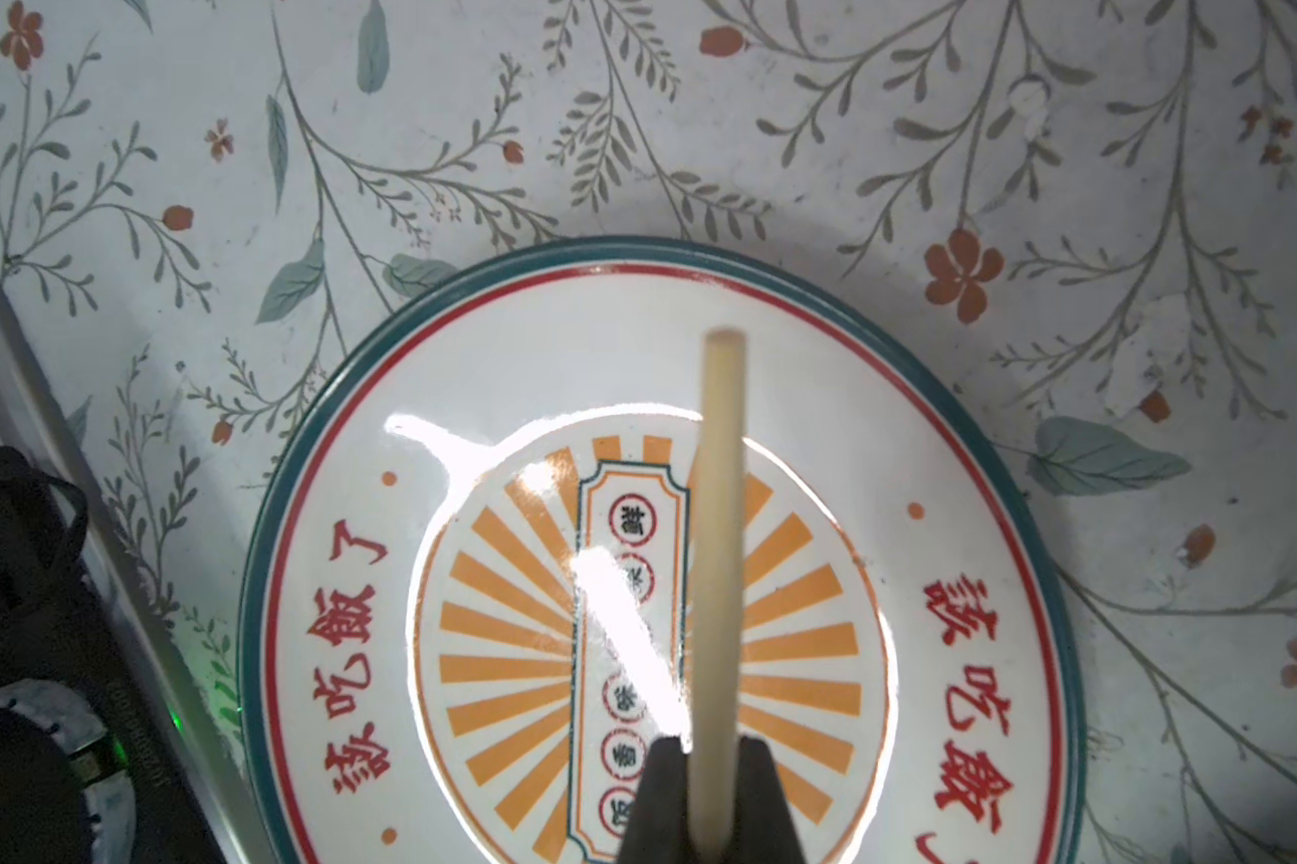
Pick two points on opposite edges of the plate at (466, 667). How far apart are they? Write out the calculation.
Actual size ≈ 19.9 cm
Edges: (242, 625), (1066, 625)
Size in the image = 1066 - 242 = 824 px
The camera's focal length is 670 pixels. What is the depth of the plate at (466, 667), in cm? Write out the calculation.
Depth = focal length × actual size / size in the image = 670 × 19.9 / 824 = 16.2 cm
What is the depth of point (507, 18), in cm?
18.0
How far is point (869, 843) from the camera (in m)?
0.16
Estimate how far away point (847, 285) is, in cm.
16.4
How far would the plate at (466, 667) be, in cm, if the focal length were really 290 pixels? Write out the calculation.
Depth = focal length × actual size / size in the image = 290 × 19.9 / 824 = 7.0 cm
